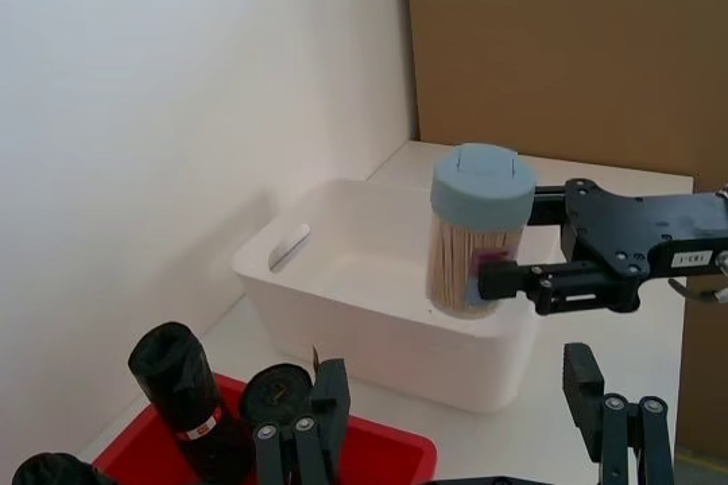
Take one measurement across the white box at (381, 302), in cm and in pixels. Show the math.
Actual span ≈ 21.6 cm
Endpoints: (358, 376), (419, 189)
Span in the image = √((419 − 358)² + (376 − 189)²) = 197 px
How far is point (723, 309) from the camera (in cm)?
90.7
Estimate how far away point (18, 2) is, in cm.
38.5
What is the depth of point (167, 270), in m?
0.54
